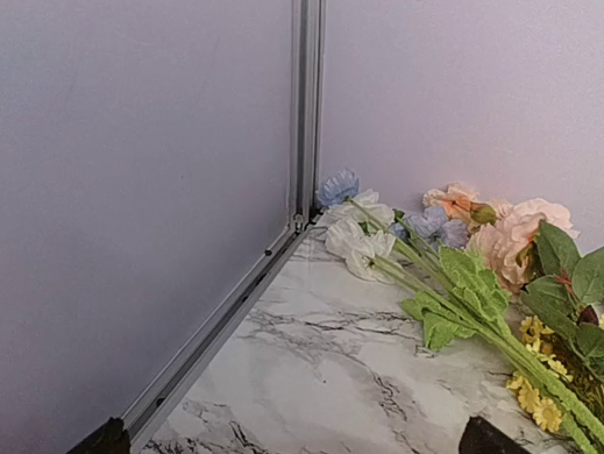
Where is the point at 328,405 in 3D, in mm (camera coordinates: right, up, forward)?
(18, -116, 238)

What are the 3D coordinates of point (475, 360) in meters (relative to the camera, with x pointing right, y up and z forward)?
(0.134, -0.101, 0.271)

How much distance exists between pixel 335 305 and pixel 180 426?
6.49 inches

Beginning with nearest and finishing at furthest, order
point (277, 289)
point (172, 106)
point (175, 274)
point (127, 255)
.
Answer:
point (127, 255), point (172, 106), point (175, 274), point (277, 289)

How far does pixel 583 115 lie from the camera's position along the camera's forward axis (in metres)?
0.362

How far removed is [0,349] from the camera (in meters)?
0.156

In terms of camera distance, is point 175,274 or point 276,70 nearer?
point 175,274

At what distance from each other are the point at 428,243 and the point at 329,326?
15.7cm

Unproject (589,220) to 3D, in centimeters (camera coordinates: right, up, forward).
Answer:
(36.0, 1.2, 40.3)

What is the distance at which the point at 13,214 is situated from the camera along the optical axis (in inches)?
6.31

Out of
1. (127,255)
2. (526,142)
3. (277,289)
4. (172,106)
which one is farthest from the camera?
(526,142)

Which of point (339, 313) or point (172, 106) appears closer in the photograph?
point (172, 106)

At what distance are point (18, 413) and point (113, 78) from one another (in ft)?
0.679

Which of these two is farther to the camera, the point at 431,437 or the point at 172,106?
the point at 172,106

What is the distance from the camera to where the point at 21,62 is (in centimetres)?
14.6

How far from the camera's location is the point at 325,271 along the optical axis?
0.373 m

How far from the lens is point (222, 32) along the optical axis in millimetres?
310

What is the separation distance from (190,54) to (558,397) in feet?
1.162

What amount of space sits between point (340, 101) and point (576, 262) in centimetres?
33.0

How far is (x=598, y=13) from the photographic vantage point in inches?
12.08

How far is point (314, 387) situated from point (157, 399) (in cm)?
10.8

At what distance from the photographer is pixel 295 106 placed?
19.00 inches

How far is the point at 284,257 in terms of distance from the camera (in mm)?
407
